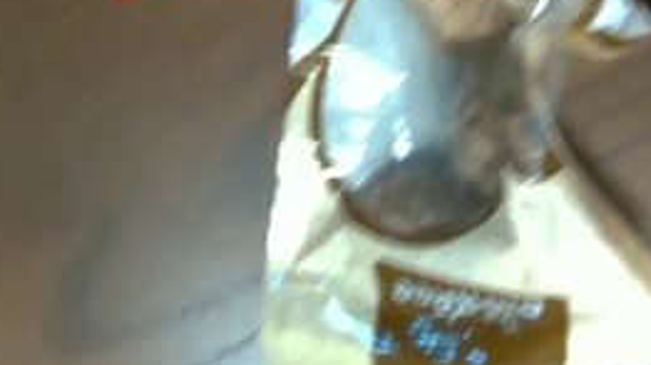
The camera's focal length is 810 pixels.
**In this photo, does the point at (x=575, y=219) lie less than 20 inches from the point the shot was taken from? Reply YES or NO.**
YES

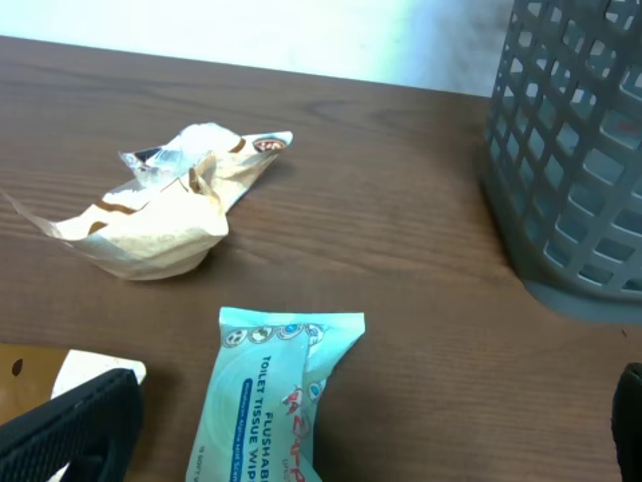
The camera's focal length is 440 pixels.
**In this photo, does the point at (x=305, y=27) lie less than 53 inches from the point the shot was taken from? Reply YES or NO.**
YES

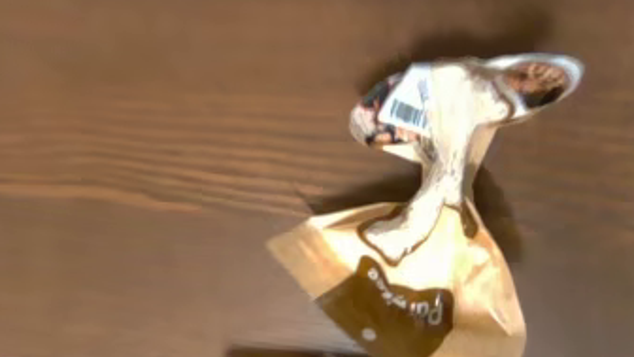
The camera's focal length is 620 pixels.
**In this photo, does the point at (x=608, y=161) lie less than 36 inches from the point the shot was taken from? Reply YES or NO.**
YES

